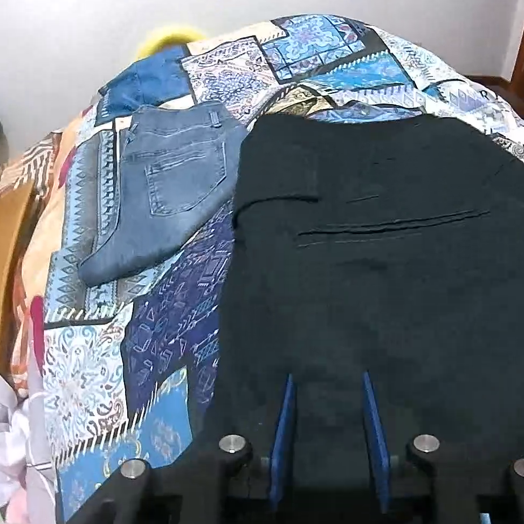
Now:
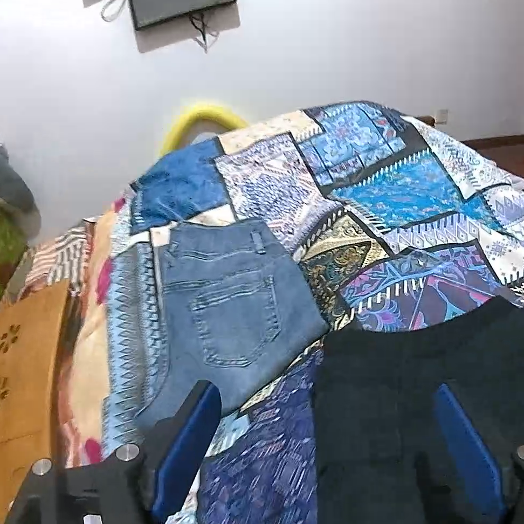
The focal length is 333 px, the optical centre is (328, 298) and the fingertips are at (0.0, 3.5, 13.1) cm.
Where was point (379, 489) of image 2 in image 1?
[290, 221]
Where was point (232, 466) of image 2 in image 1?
[162, 286]
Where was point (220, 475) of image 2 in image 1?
[150, 299]
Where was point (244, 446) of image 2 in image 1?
[176, 265]
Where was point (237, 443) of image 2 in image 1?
[171, 268]
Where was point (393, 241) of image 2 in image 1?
[338, 97]
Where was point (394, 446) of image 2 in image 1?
[309, 186]
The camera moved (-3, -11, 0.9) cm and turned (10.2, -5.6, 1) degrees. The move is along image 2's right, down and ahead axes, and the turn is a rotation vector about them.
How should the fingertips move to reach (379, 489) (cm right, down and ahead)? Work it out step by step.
In image 1: (290, 221)
Lens distortion: too large to triangulate
Depth ≈ 15.5 cm
Right of the camera ≈ 2.7 cm
Down from the camera ≈ 10.2 cm
From the fingertips = (right, down, depth) − fingertips = (2.7, 10.2, 15.5) − (0.0, 3.5, 13.1) = (2.7, 6.7, 2.4) cm
Between the fingers? no
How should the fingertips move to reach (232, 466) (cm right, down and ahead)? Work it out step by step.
In image 1: (162, 286)
Lens distortion: too large to triangulate
Depth ≈ 25.8 cm
Right of the camera ≈ -8.5 cm
Down from the camera ≈ 14.9 cm
From the fingertips = (right, down, depth) − fingertips = (-8.5, 14.9, 25.8) − (0.0, 3.5, 13.1) = (-8.5, 11.4, 12.7) cm
Between the fingers? no
